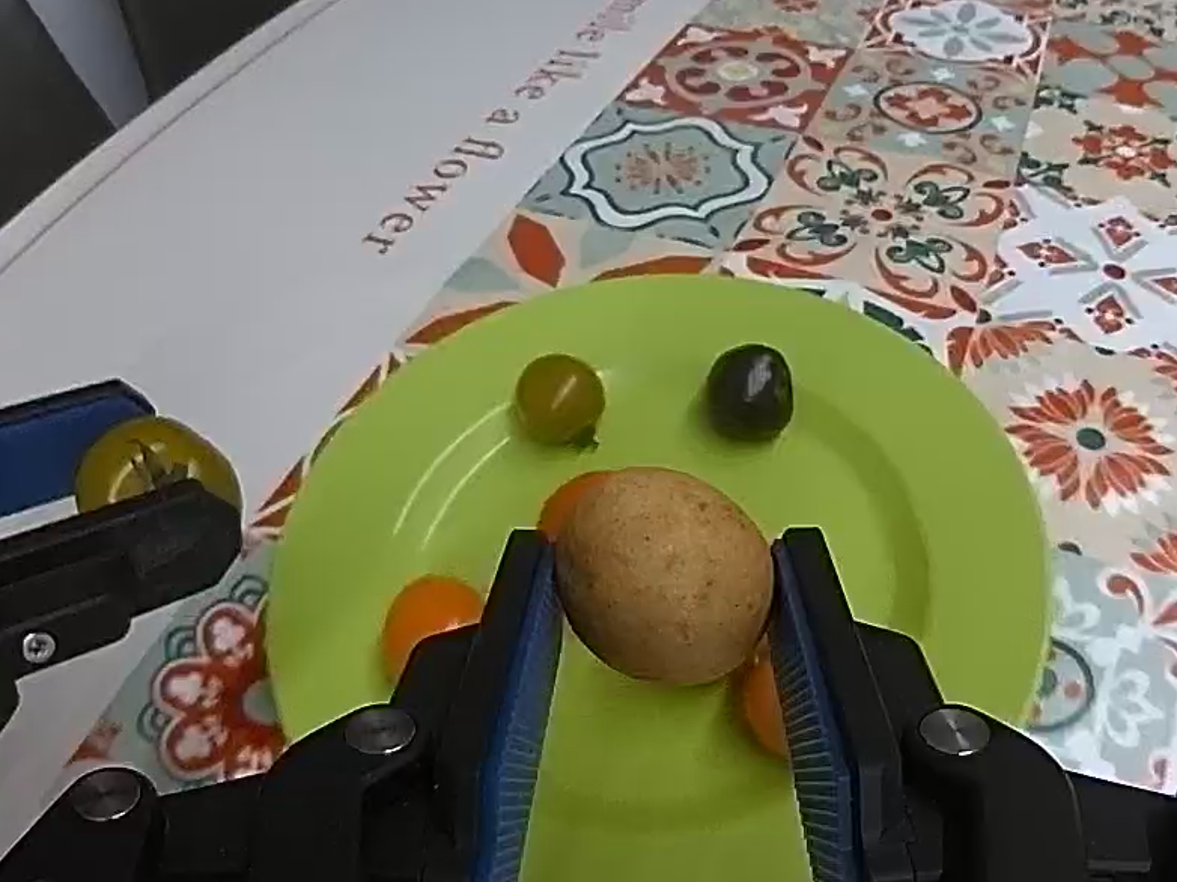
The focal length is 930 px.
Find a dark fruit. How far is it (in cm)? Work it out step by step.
Location: (745, 393)
Opposite edges: (748, 345), (748, 440)
Apparent size = 440 - 345 = 95 px
True size ≈ 2.9 cm
Depth = focal length × true size / apparent size = 930 × 2.9 / 95 = 28.4 cm
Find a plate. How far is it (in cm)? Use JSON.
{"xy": [663, 840], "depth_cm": 19.4}
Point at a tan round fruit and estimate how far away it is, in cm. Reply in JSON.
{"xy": [663, 569], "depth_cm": 10.2}
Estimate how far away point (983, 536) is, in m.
0.24
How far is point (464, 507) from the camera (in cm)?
27.7
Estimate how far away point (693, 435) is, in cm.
29.2
